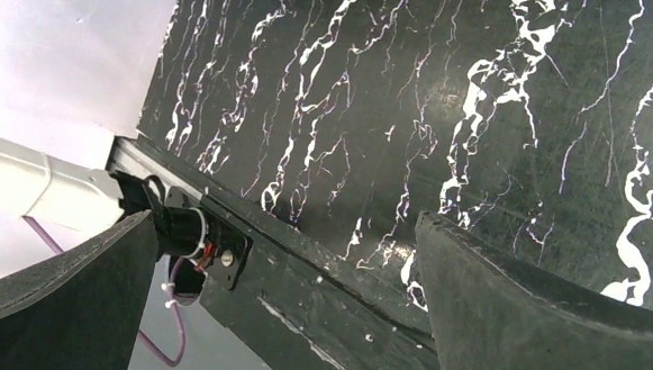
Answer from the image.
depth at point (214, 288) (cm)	61
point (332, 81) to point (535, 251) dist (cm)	27
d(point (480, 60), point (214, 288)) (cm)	41
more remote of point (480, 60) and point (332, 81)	point (332, 81)
